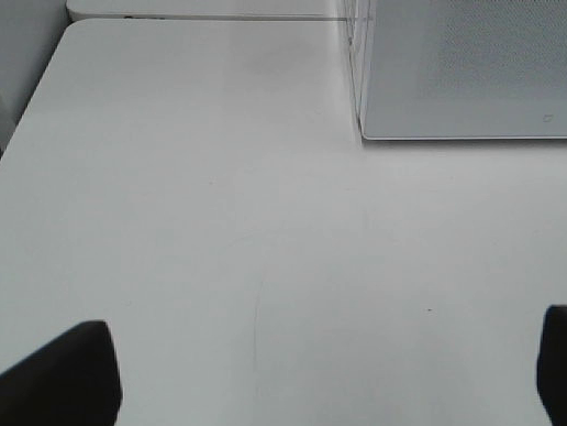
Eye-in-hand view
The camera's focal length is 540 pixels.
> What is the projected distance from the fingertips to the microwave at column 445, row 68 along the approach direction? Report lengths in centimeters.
Looks like 41.6 cm.
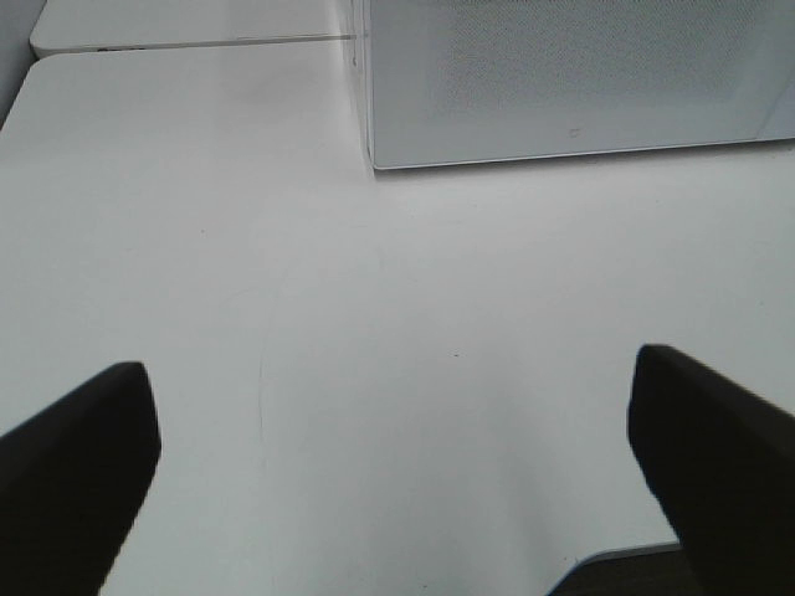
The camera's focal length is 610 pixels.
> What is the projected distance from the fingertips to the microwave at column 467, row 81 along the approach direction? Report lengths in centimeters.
Looks like 40.8 cm.
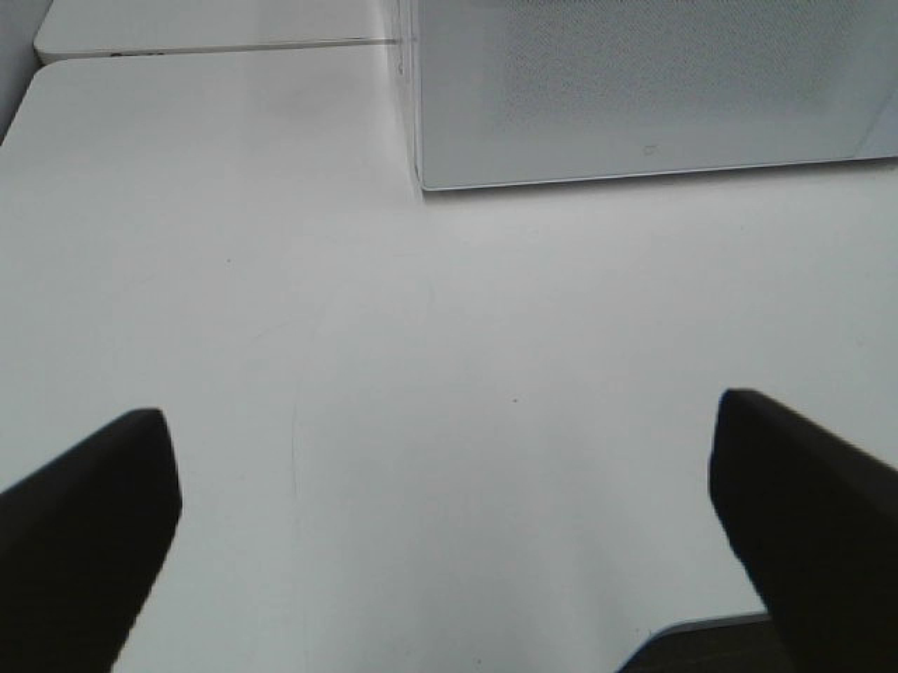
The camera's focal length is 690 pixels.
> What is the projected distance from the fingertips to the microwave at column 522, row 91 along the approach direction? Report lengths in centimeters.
Looks like 41.9 cm.
